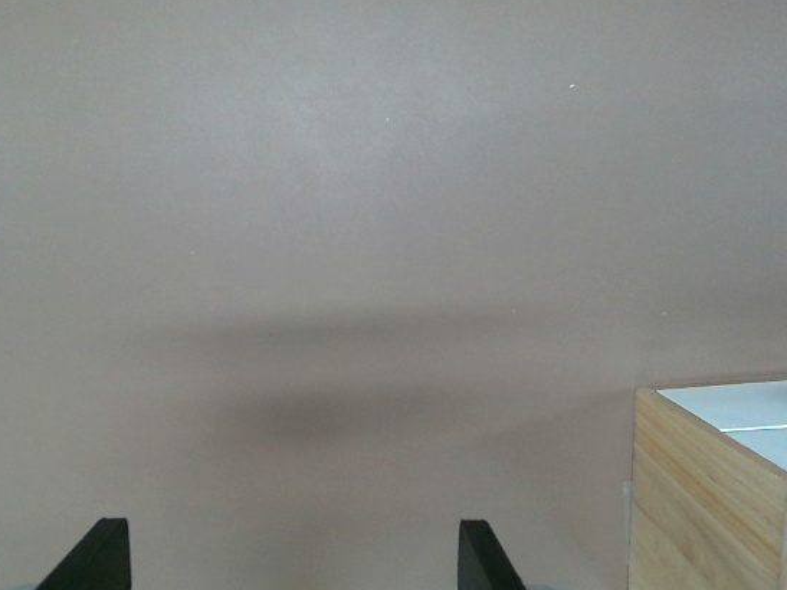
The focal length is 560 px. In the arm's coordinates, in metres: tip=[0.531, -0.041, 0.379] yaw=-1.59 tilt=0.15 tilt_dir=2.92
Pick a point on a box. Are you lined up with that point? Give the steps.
Box: at (708, 508)
Going straight down, the gripper lands at: (332, 290)
Error right in the image ≈ 0.309 m
Error up in the image ≈ -0.163 m
Image right, in the arm's axes = (cos(yaw), sin(yaw)) = (cos(-1.59), sin(-1.59)) = (-0.019, -1.000)
Image up, in the arm's axes = (-sin(yaw), cos(yaw)) = (1.000, -0.019)
Move = error right · image right + error up · image up = 0.309 · (-0.019, -1.000) + (-0.163) · (1.000, -0.019) = (-0.169, -0.306) m
Goal = tip + move = (0.531, -0.041) + (-0.169, -0.306) = (0.362, -0.347) m
Distance to move = √((-0.169)² + (-0.306)²) = 0.350 m
Lined up (within 0.02 m)? 0.350 ≥ 0.02, so no
